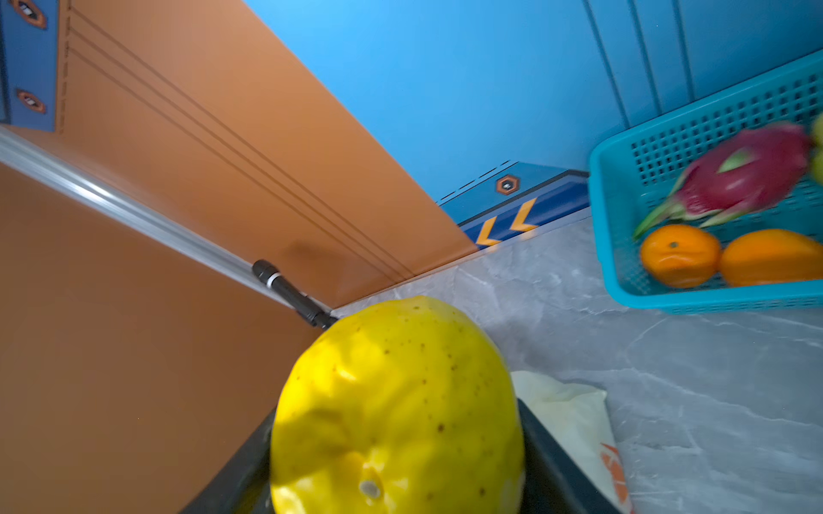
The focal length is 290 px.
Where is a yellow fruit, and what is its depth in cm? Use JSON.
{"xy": [398, 432], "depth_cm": 6.1}
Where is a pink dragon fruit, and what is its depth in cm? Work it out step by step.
Pixel: (738, 180)
Endpoints: (710, 151), (732, 219)
Size in the image = √((732 - 710)² + (219 - 151)²) = 71 px
Real size ≈ 8.1 cm
Depth = focal length · real size / size in the image = 290 · 8.1 / 71 = 33.1 cm
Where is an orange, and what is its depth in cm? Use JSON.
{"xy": [678, 250], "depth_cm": 35.1}
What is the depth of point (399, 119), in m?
0.473
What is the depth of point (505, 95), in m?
0.424
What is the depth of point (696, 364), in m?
0.333
